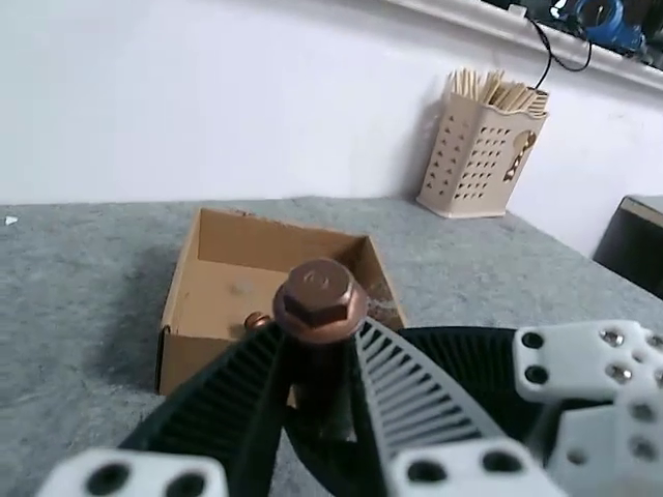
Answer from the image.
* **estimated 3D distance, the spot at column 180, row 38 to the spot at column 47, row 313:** 26 cm.
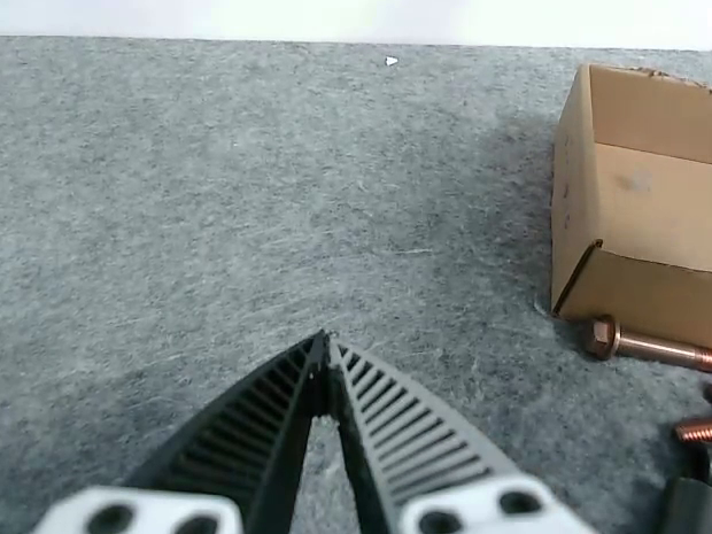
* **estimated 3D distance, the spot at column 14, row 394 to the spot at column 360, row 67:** 31 cm.
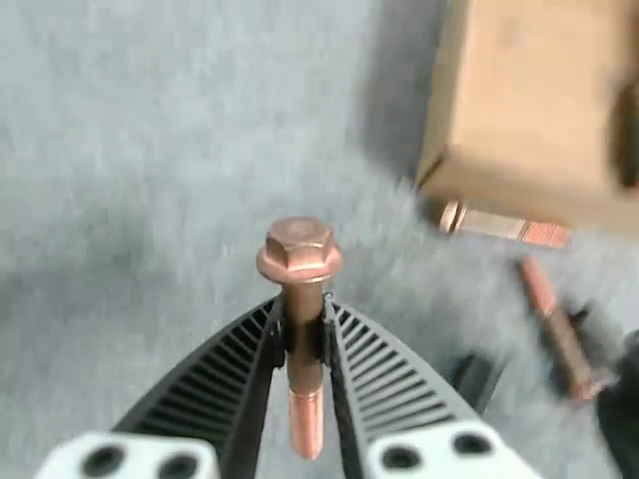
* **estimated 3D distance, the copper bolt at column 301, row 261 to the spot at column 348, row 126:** 16 cm.
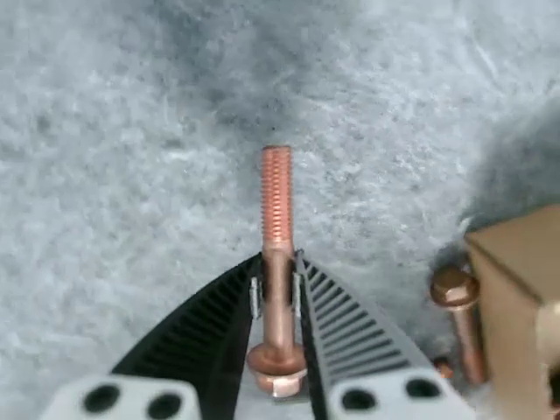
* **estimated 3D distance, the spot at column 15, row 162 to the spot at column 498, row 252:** 19 cm.
